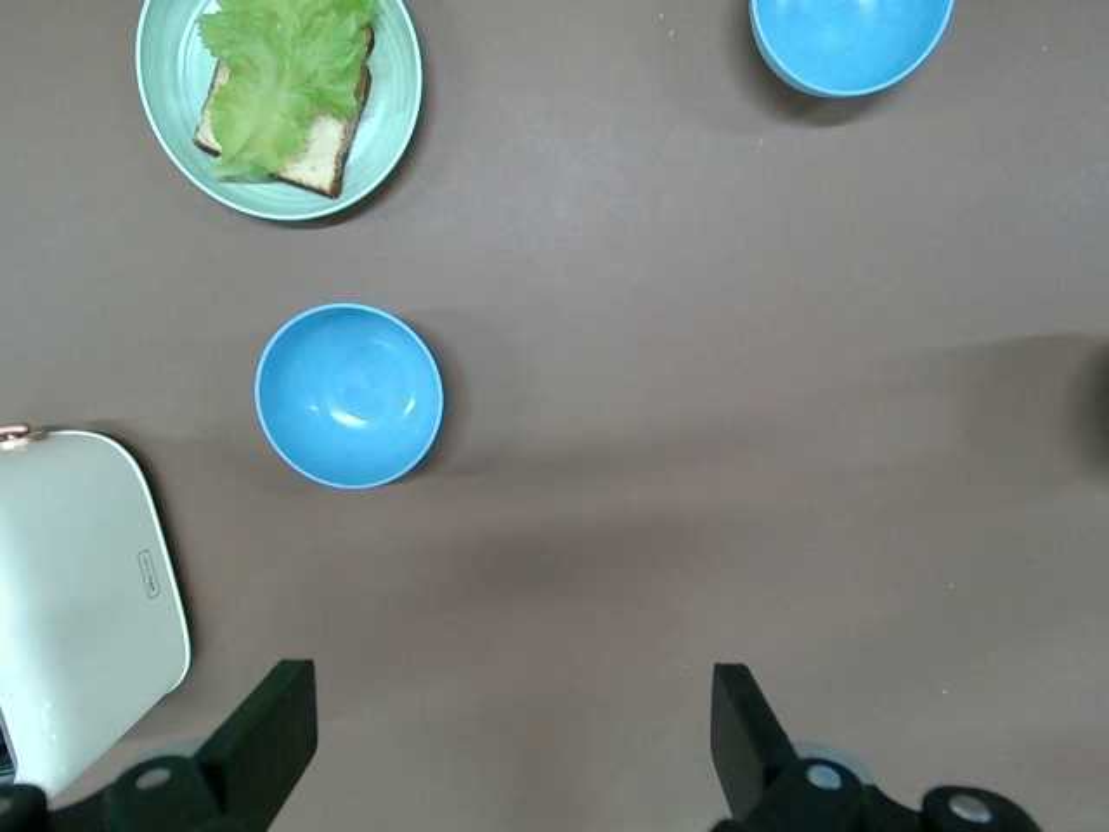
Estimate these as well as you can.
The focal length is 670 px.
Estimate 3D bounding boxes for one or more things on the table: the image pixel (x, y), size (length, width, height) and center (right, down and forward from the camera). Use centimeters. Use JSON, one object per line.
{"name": "blue bowl", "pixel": [350, 396], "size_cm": [13.2, 12.8, 4.9], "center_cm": [-15.0, -1.7, 51.1]}

